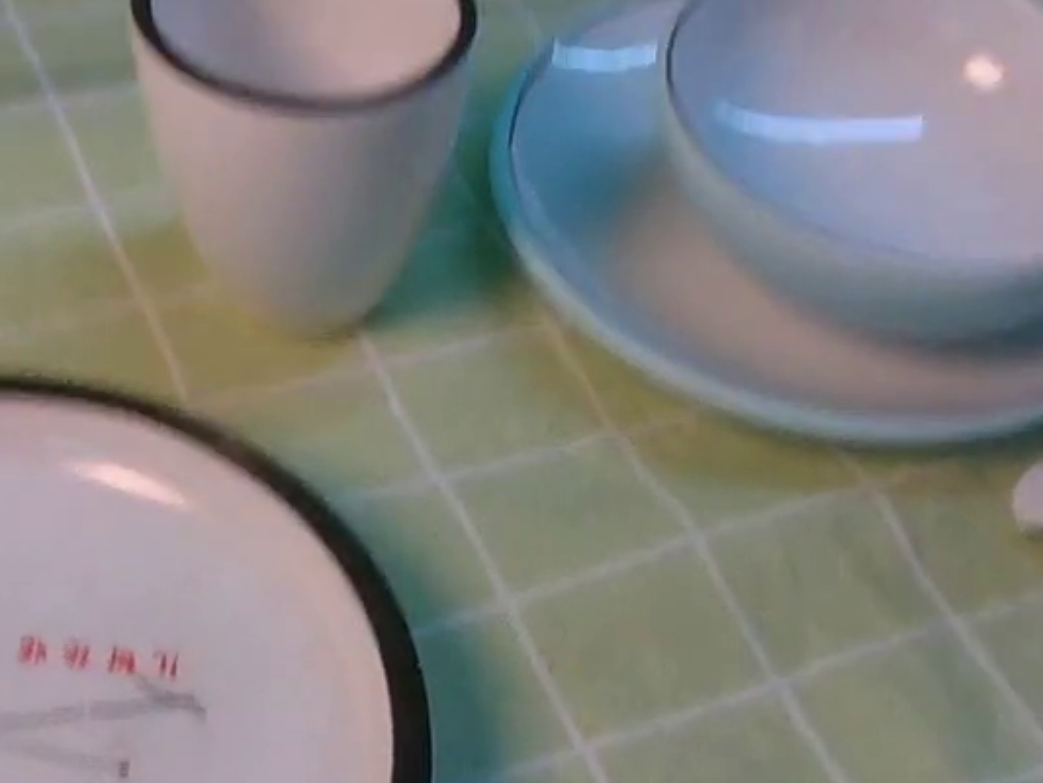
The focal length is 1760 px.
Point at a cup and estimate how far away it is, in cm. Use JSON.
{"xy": [302, 4], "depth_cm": 41.8}
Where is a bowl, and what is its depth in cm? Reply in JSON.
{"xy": [910, 126], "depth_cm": 48.7}
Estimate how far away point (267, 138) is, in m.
0.37
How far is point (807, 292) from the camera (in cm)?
42.8
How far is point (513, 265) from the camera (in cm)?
46.3
